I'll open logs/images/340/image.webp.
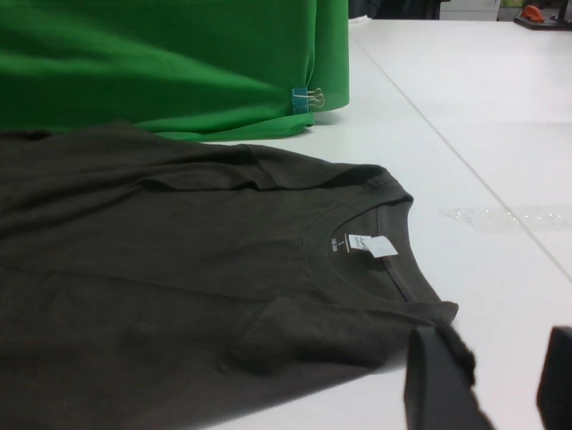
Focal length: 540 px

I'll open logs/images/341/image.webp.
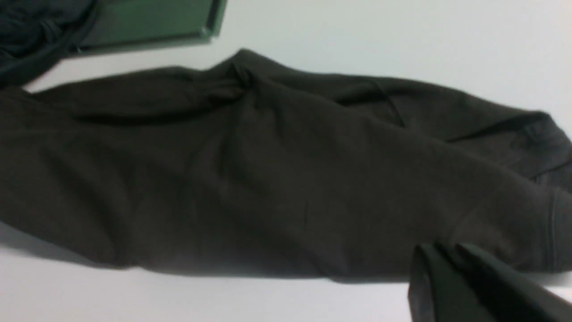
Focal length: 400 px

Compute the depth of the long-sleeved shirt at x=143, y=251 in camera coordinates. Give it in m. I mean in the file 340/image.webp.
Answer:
Maybe 0.397 m.
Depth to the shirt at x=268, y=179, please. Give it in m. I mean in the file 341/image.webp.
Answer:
I'd estimate 0.353 m.
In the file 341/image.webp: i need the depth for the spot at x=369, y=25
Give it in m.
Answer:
Depth: 0.462 m.
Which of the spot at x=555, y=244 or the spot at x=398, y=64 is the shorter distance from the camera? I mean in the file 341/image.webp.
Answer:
I'd say the spot at x=555, y=244.
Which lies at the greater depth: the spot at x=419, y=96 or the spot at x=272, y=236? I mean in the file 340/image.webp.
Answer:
That would be the spot at x=419, y=96.
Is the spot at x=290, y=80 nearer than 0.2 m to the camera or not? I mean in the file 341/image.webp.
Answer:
No.
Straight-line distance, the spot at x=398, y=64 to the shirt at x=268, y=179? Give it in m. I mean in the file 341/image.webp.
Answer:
I'd say 0.193 m.
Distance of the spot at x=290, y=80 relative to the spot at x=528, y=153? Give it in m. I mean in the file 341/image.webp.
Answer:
About 0.225 m.
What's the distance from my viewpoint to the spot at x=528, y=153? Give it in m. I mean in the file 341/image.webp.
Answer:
Somewhere near 0.332 m.
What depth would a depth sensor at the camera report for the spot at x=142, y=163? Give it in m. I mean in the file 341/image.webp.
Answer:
The camera is 0.396 m from the spot at x=142, y=163.
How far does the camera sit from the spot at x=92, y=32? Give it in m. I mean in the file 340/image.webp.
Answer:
Depth: 0.583 m.
